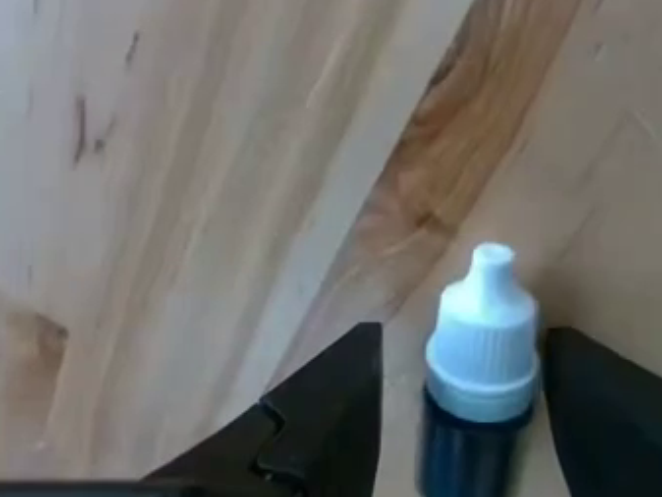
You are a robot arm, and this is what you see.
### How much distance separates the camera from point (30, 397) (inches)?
About 6.3 in.

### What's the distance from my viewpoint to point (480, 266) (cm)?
About 8.9 cm.

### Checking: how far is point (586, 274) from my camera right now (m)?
About 0.090 m.

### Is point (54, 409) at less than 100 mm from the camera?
No.

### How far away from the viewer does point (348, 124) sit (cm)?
About 9.4 cm.

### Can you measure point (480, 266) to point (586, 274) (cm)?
About 1.7 cm.

